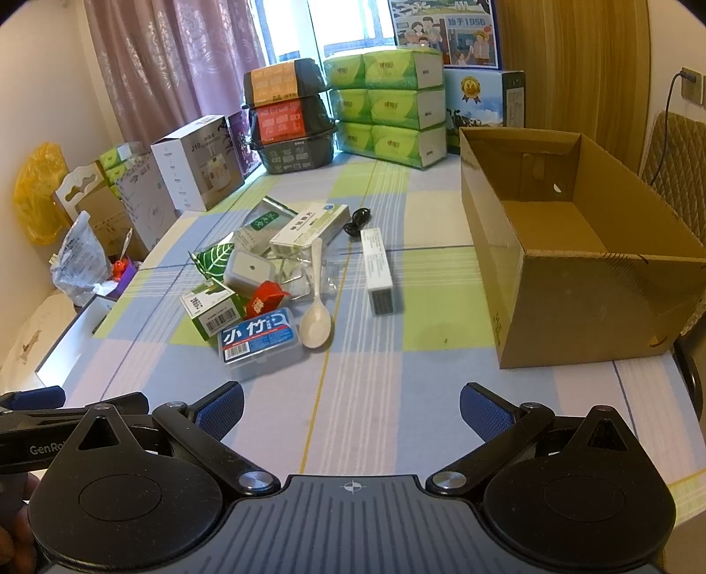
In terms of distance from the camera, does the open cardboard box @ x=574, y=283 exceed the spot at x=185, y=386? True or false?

false

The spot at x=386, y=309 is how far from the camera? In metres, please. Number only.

0.360

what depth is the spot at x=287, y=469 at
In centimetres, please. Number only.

25.3

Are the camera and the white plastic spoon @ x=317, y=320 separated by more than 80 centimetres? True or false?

false

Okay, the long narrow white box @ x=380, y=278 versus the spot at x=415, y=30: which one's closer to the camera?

long narrow white box @ x=380, y=278

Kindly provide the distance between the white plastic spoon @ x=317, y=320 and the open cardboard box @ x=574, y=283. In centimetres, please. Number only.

25.9

